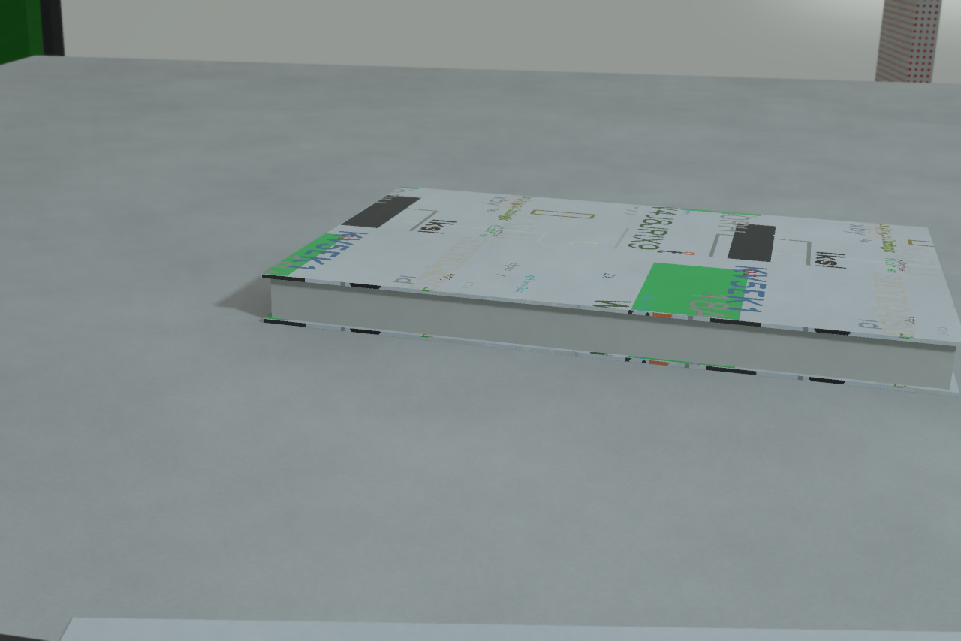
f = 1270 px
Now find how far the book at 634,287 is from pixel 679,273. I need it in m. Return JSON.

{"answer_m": 0.019}

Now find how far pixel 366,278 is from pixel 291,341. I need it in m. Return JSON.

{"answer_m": 0.025}

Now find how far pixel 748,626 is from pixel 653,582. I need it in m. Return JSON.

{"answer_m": 0.018}

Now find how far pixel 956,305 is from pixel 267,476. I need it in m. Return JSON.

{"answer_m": 0.214}

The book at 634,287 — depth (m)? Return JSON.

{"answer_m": 0.321}

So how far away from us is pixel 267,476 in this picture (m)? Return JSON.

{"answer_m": 0.240}

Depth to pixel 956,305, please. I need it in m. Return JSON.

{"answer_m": 0.359}

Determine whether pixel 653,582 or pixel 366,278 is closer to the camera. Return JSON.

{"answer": "pixel 653,582"}

